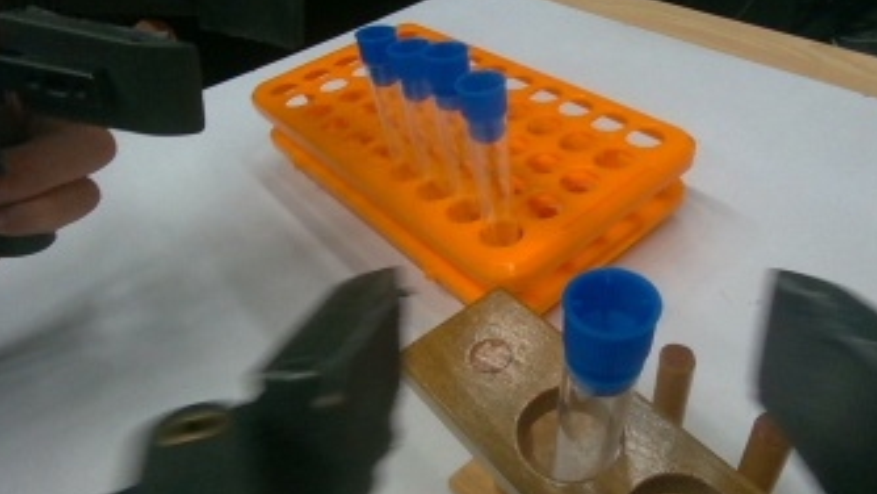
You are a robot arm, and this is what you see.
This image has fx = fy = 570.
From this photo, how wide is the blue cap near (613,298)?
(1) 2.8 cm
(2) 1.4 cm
(2)
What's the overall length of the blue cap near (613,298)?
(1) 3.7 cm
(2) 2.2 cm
(2)
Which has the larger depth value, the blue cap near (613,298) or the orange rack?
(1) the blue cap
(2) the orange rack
(2)
